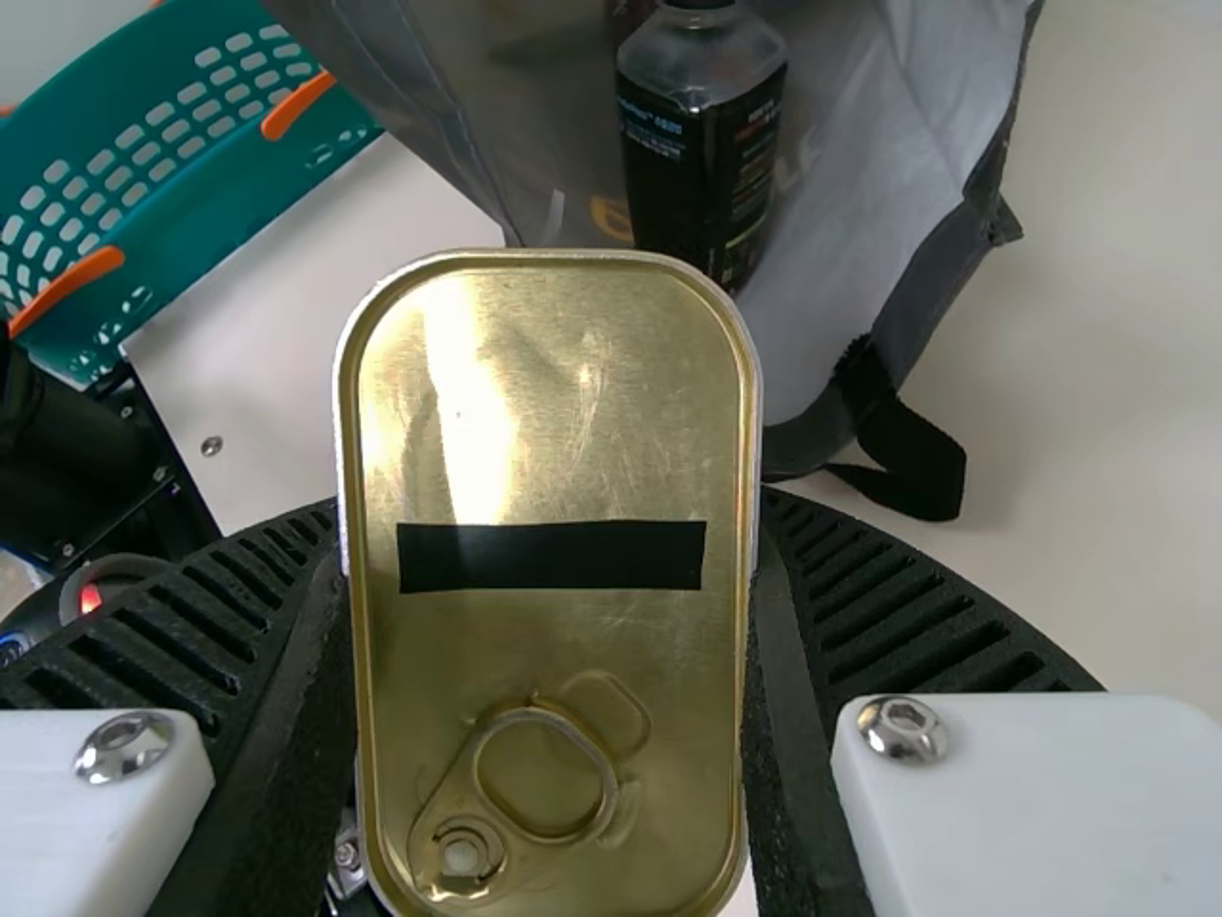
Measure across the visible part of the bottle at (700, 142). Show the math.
Real size ≈ 7.1 cm
Edges: (621, 133), (773, 151)
Size in the image = √((773 − 621)² + (151 − 133)²) = 153 px
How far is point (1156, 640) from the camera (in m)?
0.291
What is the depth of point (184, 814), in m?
0.061
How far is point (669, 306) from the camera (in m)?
0.098
